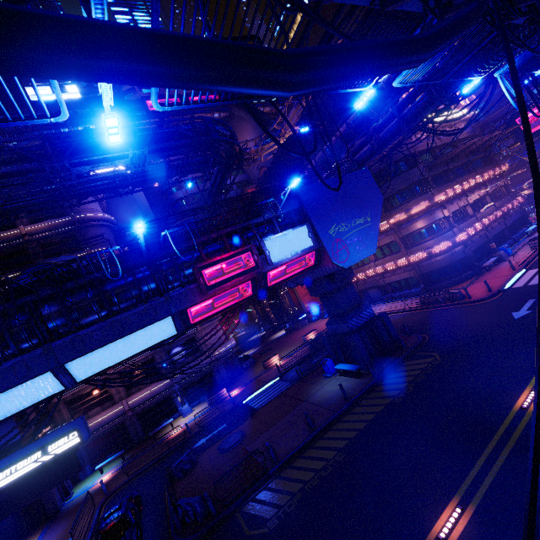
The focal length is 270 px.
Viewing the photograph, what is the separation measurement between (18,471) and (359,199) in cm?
2192

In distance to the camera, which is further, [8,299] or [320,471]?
[320,471]

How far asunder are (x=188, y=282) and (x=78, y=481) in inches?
1036

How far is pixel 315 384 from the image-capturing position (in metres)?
21.4

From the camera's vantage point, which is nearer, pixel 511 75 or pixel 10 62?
pixel 10 62

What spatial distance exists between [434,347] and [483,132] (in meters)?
39.4

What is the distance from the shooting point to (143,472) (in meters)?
21.2

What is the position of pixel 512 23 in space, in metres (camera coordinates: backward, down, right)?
(-8.27, -7.56, 7.43)

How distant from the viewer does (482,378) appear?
13.3 metres

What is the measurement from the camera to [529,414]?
1019 cm

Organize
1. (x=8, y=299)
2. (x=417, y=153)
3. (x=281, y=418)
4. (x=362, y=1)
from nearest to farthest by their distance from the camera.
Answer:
(x=362, y=1)
(x=8, y=299)
(x=281, y=418)
(x=417, y=153)

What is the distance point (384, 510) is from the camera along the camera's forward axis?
9.29 meters

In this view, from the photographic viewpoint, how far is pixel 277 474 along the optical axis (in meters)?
13.7

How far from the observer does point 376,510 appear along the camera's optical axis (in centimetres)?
945

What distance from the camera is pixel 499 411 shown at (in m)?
11.0

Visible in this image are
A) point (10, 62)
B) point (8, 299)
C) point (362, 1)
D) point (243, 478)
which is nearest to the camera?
point (10, 62)

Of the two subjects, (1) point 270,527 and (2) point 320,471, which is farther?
(2) point 320,471

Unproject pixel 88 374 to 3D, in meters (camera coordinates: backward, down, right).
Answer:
(-12.08, 4.66, -8.13)

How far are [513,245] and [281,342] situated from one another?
32696 mm

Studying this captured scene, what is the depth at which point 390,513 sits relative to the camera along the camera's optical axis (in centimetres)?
912

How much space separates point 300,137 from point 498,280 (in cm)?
2167

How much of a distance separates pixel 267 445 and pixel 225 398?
15.6 metres

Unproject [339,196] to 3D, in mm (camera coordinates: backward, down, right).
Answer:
(-19125, -5229, 4931)
